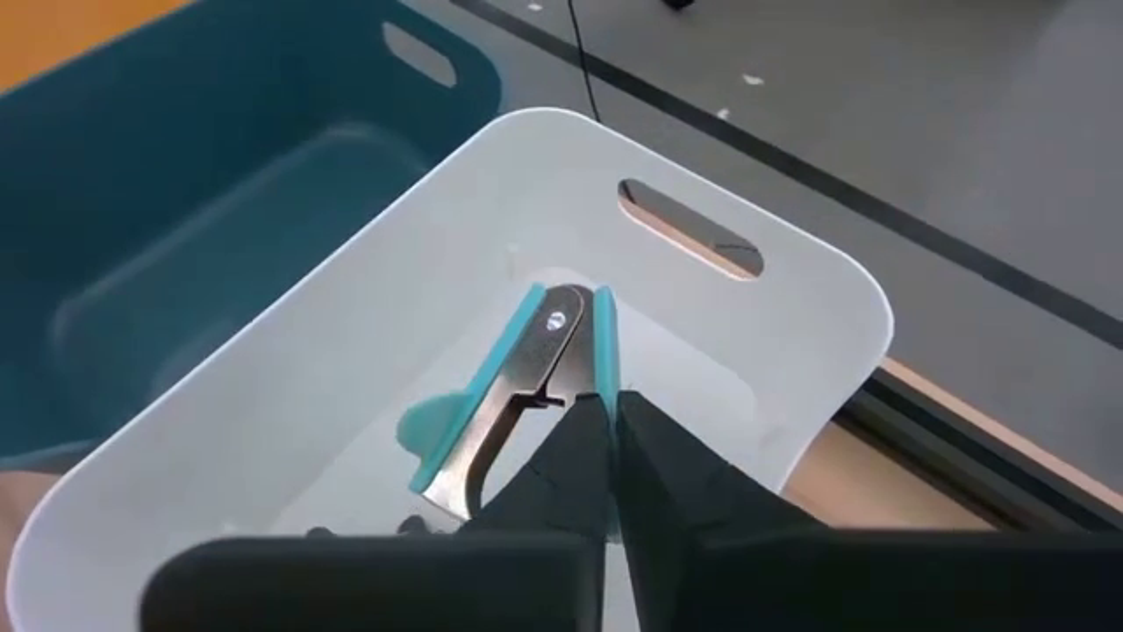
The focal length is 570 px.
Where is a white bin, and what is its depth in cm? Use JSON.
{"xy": [258, 453], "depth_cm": 17.7}
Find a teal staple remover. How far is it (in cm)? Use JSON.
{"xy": [551, 362], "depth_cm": 12.3}
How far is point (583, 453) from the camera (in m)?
0.078
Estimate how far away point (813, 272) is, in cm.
17.1
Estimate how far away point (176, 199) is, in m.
0.259
